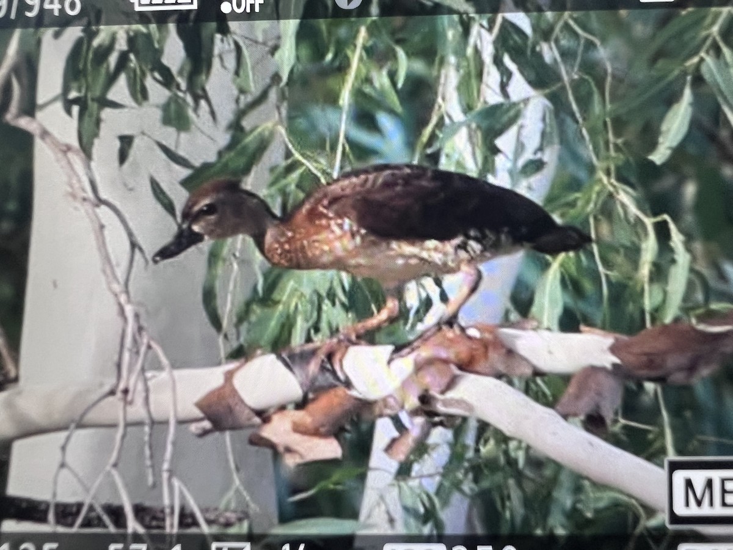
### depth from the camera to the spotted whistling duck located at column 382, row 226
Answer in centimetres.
163.6cm.

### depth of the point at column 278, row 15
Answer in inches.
65.3in.

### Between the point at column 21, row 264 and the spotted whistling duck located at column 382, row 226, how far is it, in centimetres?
36.4cm.

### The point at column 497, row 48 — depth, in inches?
64.5in.

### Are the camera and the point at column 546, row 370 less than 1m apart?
No.

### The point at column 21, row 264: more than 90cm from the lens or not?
Yes.

